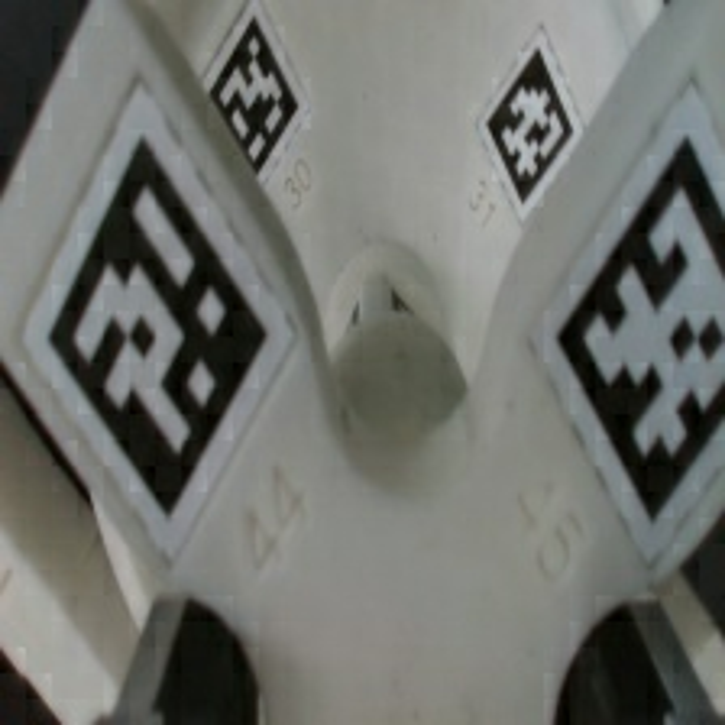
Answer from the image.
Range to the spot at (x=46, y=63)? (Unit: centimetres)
16.6 centimetres
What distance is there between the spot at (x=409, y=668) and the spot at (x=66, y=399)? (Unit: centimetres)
4.8 centimetres
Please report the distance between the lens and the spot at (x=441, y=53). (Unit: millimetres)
162 millimetres
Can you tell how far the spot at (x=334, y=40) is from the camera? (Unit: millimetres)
161 millimetres
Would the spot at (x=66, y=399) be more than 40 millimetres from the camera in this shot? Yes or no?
yes
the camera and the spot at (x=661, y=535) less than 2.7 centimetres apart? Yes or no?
no
